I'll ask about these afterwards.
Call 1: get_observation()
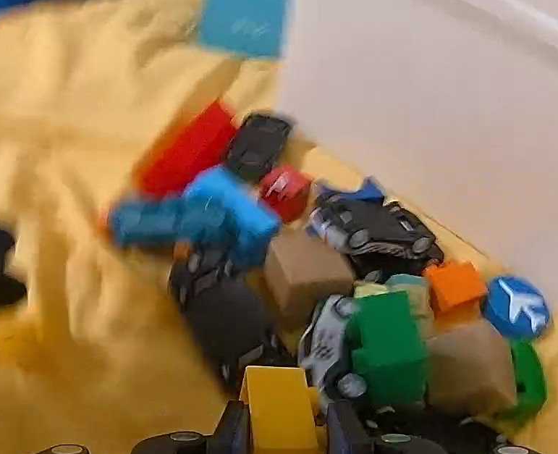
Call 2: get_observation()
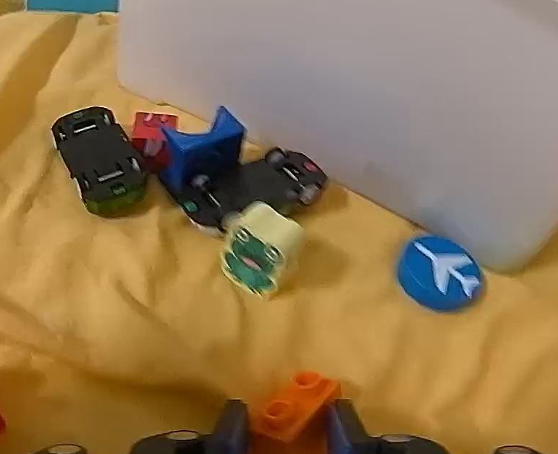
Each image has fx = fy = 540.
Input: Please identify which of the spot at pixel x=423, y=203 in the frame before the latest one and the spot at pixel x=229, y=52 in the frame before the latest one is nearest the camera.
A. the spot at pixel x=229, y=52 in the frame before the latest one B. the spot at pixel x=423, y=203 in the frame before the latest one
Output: B
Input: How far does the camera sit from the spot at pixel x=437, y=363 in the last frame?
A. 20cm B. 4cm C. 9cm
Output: A
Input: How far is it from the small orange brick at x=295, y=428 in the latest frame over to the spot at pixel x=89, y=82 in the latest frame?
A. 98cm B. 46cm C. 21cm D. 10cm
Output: C
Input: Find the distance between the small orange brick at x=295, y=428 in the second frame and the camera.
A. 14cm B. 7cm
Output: A
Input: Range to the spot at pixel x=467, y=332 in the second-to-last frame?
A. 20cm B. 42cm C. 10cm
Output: A
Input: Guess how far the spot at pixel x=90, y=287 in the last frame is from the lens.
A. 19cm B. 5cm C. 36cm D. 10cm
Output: A
